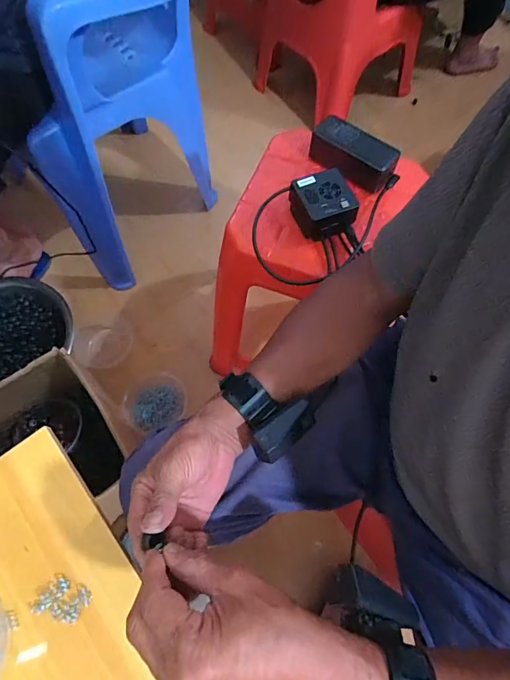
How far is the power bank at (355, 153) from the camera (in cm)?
60.8
